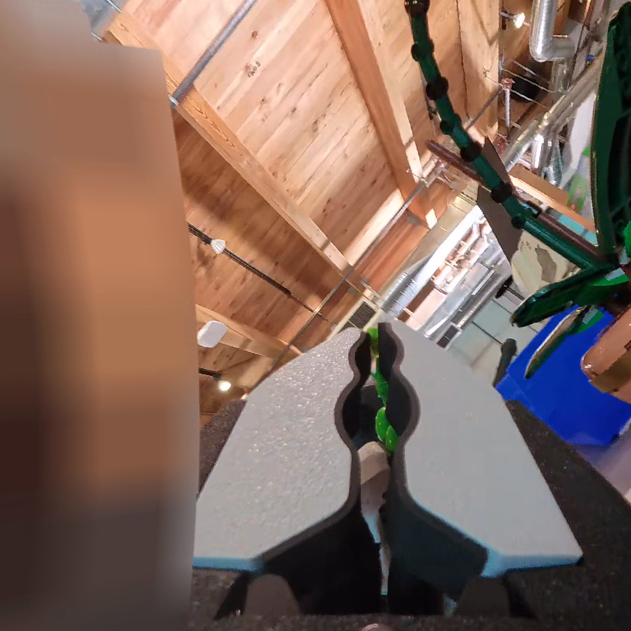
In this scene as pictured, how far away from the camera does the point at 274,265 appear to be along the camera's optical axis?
4.551m

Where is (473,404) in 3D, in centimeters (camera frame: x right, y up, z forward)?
(3.5, -2.0, 8.8)

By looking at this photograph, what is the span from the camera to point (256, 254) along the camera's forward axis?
4300mm

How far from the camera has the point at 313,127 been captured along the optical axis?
12.544 ft

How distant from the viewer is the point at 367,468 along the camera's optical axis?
0.121 metres

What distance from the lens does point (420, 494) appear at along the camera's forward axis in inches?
2.66

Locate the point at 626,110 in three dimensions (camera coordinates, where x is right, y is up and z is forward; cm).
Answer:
(10.8, 7.0, 13.9)

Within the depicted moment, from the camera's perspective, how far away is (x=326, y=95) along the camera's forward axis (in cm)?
370.3

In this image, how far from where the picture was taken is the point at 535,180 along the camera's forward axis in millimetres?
4751

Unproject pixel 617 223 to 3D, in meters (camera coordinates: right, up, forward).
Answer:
(0.122, 0.037, 0.157)

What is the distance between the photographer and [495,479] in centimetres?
6.9

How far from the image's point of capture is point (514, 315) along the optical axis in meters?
0.162
